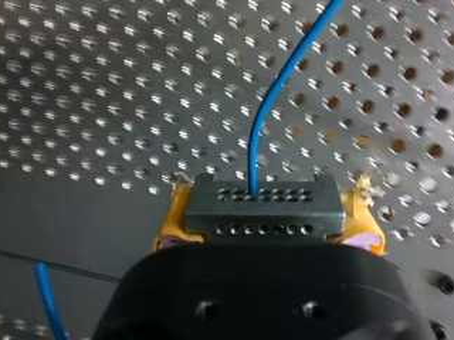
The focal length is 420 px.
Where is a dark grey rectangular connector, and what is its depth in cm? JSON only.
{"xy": [294, 211], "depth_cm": 11.2}
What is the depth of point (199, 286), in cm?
7.8
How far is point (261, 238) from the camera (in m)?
0.115
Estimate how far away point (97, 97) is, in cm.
28.8
